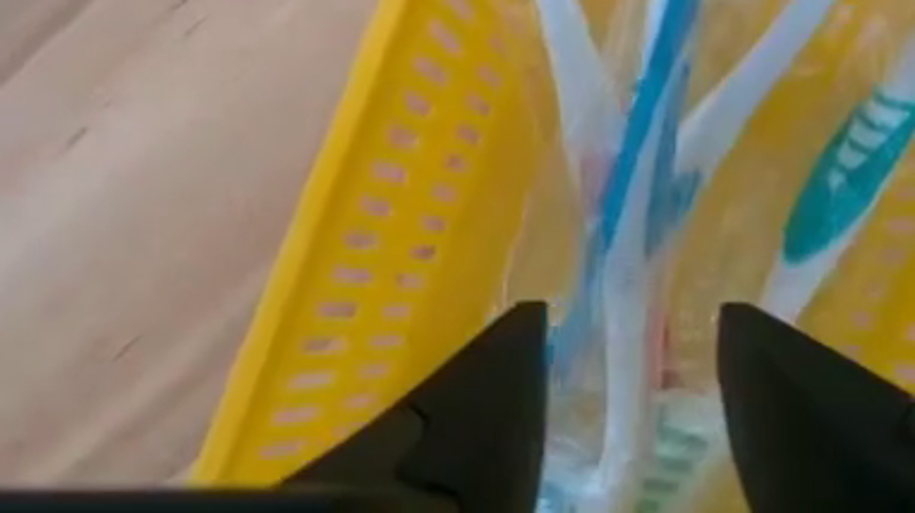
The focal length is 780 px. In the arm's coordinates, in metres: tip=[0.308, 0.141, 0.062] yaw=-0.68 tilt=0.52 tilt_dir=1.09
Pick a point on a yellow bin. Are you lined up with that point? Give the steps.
Yellow bin: at (382, 180)
Spot straight below the gripper: (646, 340)
Error right in the image ≈ -0.046 m
Error up in the image ≈ 0.028 m
Image right, in the arm's axes = (cos(yaw), sin(yaw)) = (cos(-0.68), sin(-0.68)) = (0.778, -0.629)
Image up, in the arm's axes = (-sin(yaw), cos(yaw)) = (0.629, 0.778)
Move = error right * image right + error up * image up = -0.046 * (0.778, -0.629) + 0.028 * (0.629, 0.778) = (-0.018, 0.051) m
New position = tip + move = (0.308, 0.141) + (-0.018, 0.051) = (0.290, 0.192) m
Distance to move = sqrt((-0.018)^2 + 0.051^2) = 0.054 m
Lined up (within 0.02 m)? 0.054 >= 0.02, so no
